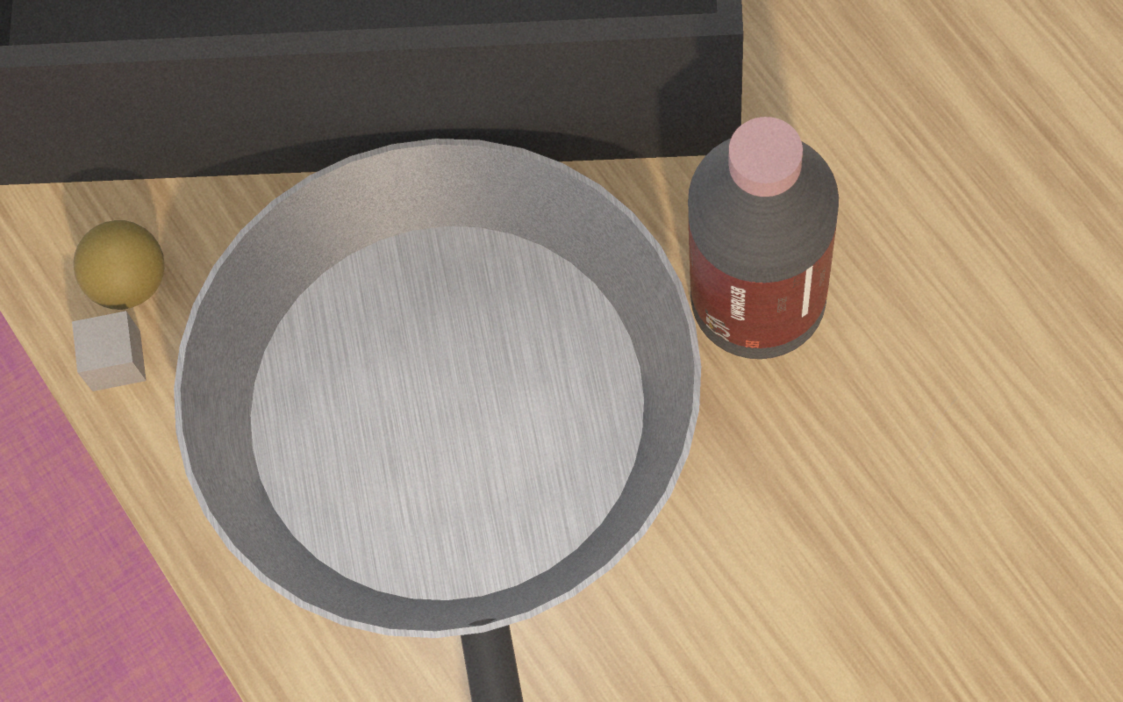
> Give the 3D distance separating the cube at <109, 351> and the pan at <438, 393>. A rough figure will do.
Approximately 155 mm.
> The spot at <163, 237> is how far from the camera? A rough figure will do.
Approximately 1060 mm.
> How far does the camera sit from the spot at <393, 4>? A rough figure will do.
Approximately 1094 mm.
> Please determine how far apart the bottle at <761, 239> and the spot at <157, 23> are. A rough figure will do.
Approximately 369 mm.
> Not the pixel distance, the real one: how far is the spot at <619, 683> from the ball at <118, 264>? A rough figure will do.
Approximately 304 mm.
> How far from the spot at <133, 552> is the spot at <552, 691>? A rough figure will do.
Approximately 942 mm.
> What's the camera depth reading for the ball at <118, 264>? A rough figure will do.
Approximately 1011 mm.
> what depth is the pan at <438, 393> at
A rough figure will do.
Approximately 1017 mm.
